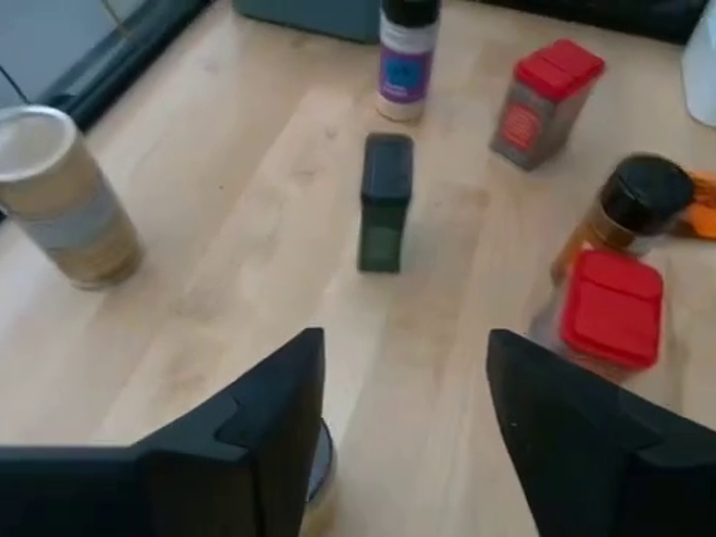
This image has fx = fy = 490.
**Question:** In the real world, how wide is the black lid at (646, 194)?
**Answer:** 0.047 meters

